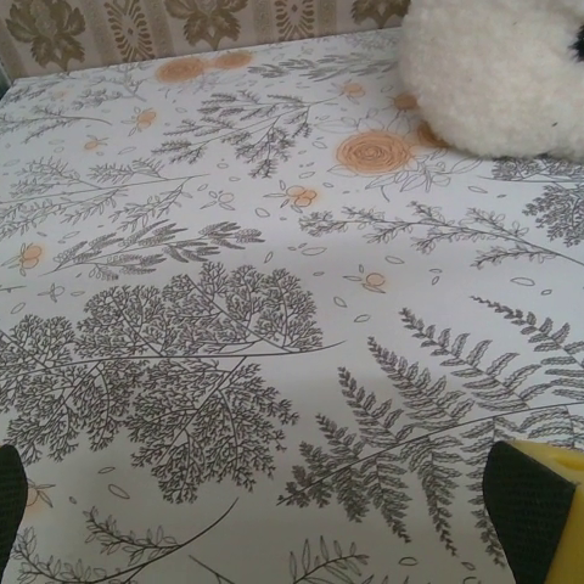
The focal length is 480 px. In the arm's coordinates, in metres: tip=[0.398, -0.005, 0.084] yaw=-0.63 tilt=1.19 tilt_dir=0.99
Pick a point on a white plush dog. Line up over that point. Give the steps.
White plush dog: at (511, 78)
Where the gripper would land: (283, 554)
Gap right in the image ≈ 0.113 m
Gap up in the image ≈ 0.163 m
Image right, in the arm's axes = (cos(yaw), sin(yaw)) = (cos(-0.63), sin(-0.63)) = (0.808, -0.589)
Image up, in the arm's axes = (-sin(yaw), cos(yaw)) = (0.589, 0.808)
Move = gap right · image right + gap up · image up = 0.113 · (0.808, -0.589) + 0.163 · (0.589, 0.808) = (0.187, 0.065) m
New position = tip + move = (0.398, -0.005) + (0.187, 0.065) = (0.585, 0.060) m
Distance to move = √(0.187² + 0.065²) = 0.198 m
Already lined up (within 0.02 m)? 0.198 ≥ 0.02, so no
